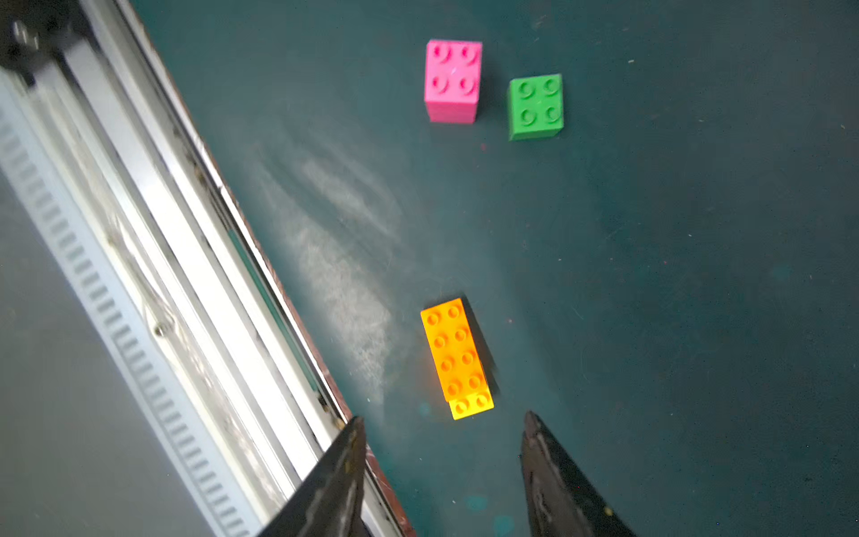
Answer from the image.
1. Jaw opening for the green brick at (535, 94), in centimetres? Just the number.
3.6
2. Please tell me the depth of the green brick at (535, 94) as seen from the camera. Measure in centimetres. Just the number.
19.9
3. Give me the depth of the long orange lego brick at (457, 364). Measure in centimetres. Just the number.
22.0
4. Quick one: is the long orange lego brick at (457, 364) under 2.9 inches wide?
Yes
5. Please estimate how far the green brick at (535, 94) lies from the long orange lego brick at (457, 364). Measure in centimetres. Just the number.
18.1
